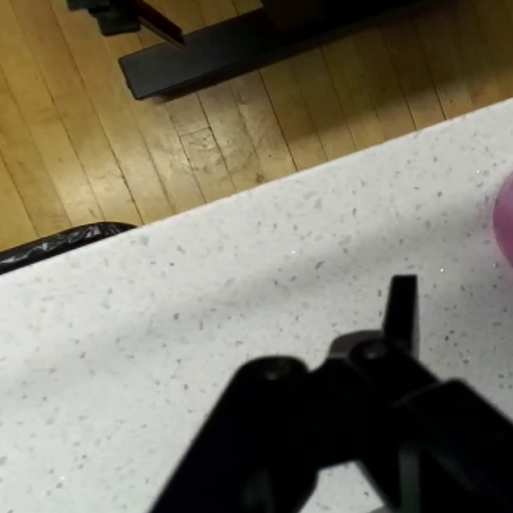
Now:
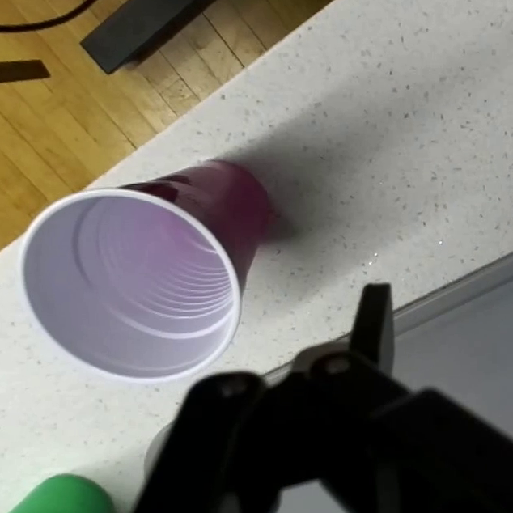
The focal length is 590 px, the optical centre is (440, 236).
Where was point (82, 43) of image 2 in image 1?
[121, 60]
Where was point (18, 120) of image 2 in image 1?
out of view
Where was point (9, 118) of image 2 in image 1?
out of view
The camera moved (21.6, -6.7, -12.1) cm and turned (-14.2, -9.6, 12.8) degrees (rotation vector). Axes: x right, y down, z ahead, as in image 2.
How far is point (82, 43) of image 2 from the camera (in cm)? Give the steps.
Same point in image 1: (121, 60)
Lens distortion: small
With the camera's turn undone = (121, 60) rotated by (14.2, 9.6, -12.8) degrees = (170, -23)
Disparity in x = 170 - 82 = 88 px
Pixels from centre = 170 - 440 = -270 px
Depth = (focal length * move right - pixels from centre * move ahead) / disparity = (590 * 21.6 - (-270) * (-12.1)) / 88 = (12744 - 3267) / 88 = 9477 / 88 = 107.7 cm
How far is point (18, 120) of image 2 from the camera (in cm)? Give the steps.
Same point in image 1: out of view, so can't triangulate
Depth ~ 121.4 cm
